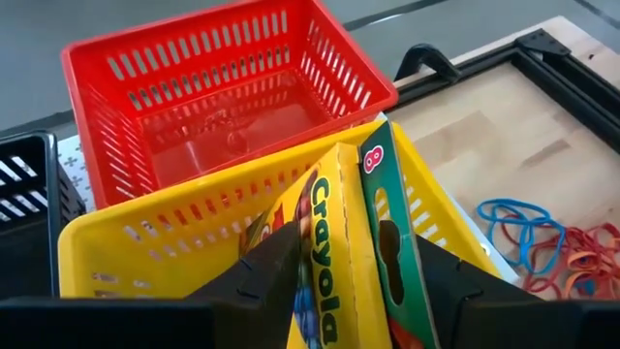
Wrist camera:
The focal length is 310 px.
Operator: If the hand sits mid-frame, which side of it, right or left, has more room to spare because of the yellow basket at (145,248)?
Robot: right
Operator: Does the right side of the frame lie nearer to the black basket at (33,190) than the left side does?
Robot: no
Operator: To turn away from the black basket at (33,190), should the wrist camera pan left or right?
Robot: right
